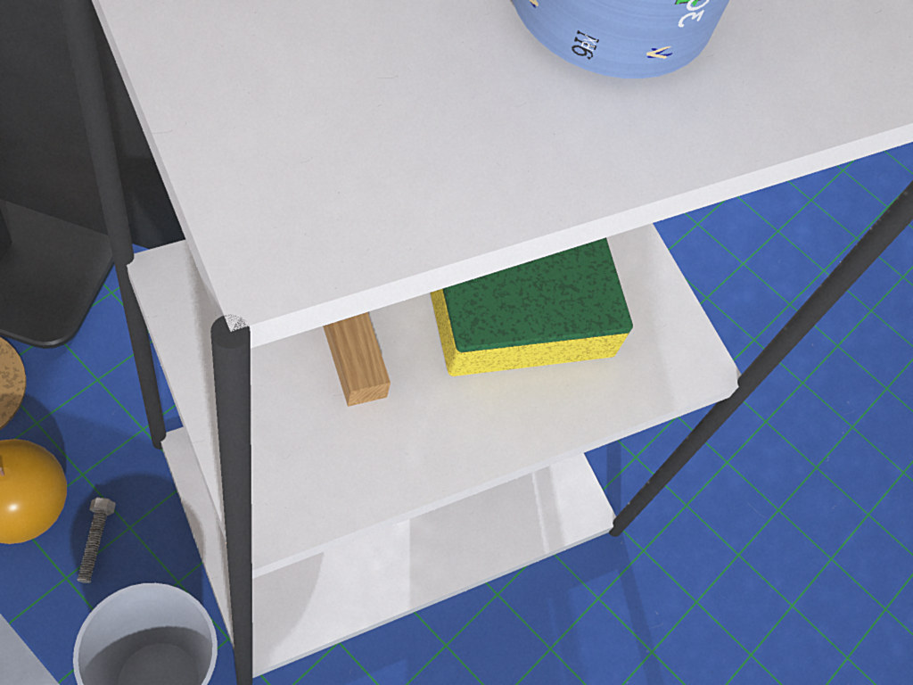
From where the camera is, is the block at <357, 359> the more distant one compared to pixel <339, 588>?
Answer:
Nope.
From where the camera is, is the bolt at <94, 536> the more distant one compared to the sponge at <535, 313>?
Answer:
Yep.
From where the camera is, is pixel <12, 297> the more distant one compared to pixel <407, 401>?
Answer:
Yep.
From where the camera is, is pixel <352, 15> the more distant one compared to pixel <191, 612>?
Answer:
Nope.
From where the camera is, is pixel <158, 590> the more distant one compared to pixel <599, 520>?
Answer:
Nope.
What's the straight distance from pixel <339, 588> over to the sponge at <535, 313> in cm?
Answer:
They're about 32.5 cm apart.
